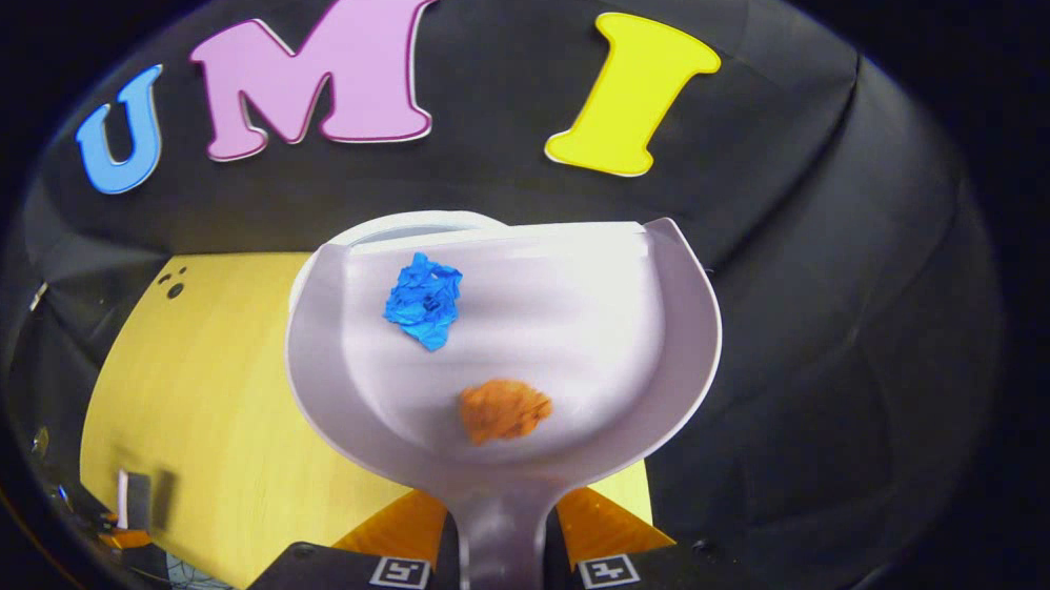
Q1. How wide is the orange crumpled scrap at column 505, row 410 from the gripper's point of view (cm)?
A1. Approximately 4.4 centimetres.

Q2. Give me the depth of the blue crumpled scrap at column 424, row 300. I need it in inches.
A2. Approximately 6.9 inches.

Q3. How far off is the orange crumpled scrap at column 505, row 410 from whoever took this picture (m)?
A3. Approximately 0.154 metres.

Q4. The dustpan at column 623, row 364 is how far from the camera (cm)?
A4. Approximately 15.9 centimetres.

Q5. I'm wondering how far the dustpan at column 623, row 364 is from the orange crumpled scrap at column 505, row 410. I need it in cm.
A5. Approximately 6.4 centimetres.

